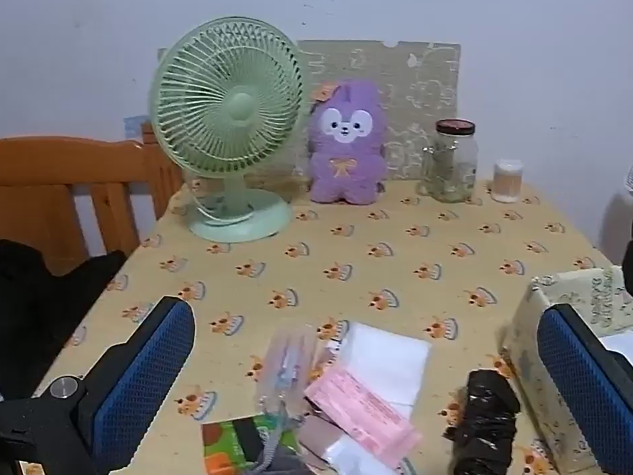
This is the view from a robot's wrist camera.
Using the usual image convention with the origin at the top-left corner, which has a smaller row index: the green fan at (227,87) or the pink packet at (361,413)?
the green fan
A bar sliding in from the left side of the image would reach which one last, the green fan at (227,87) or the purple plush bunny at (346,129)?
the purple plush bunny
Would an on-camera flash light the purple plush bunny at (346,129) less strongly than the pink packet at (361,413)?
yes
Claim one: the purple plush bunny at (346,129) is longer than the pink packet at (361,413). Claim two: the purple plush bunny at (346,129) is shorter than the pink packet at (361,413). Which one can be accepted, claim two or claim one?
claim one
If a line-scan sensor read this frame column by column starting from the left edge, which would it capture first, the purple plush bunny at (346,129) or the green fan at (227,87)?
the green fan
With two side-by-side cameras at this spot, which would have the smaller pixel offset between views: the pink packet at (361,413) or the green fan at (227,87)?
the green fan
